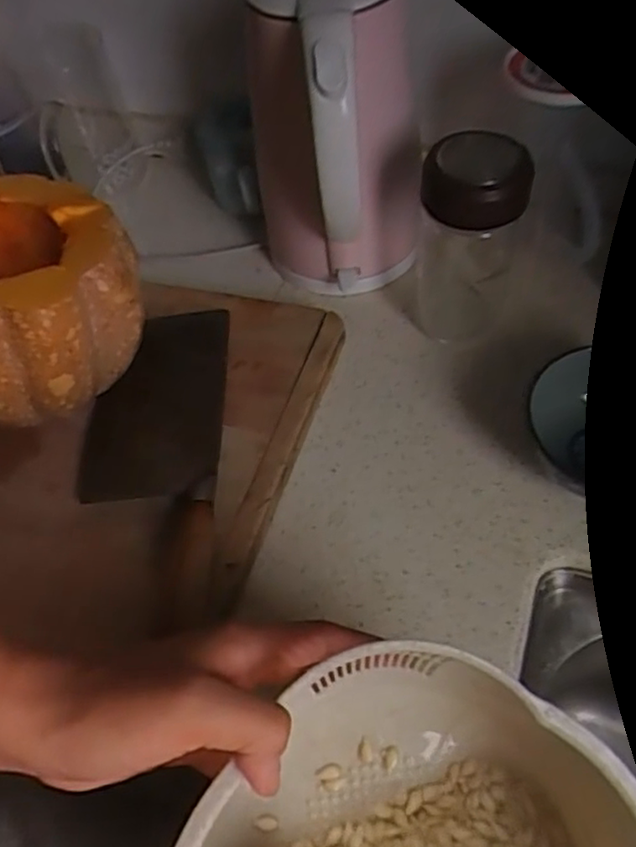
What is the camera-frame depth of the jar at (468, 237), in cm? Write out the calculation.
Edges: (486, 130), (444, 341)
Physical size across the line of sight: about 17.3 cm
Size in pixels = sqrt((486 - 444)^2 + (341 - 130)^2) = 215 px
Focal length: about 660 px
Distance from the camera = focal length * physical size / size in pixels = 660 * 17.3 / 215 = 53.1 cm
